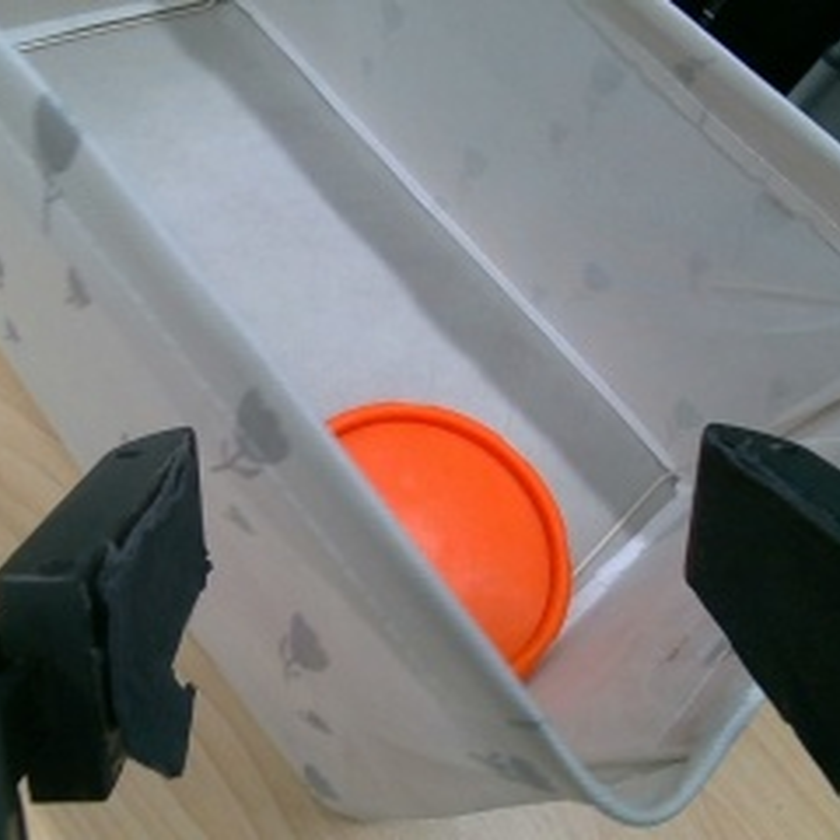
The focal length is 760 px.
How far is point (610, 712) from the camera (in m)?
0.233
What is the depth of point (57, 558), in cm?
6.9
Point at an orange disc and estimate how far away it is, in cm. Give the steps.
Position in the image: (449, 523)
Edges: (397, 403), (562, 620)
Size in the image = sqrt((562 - 397)^2 + (620 - 403)^2) = 273 px
Real size: about 12.5 cm
Distance from the camera = focal length * real size / size in the image = 760 * 12.5 / 273 = 34.8 cm
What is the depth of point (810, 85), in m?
1.455
